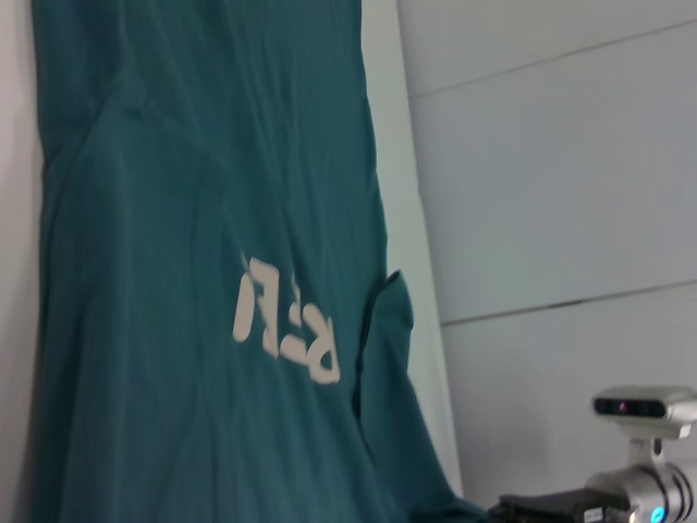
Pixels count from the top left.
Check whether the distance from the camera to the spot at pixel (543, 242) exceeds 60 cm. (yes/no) yes
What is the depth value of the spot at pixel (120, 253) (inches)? That's 9.0 in.
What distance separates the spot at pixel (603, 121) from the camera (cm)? Roughly 96.0 cm.
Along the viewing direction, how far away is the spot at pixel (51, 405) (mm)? 201 mm.
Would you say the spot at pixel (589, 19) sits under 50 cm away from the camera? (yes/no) no
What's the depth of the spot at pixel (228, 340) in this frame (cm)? About 31.0 cm from the camera.
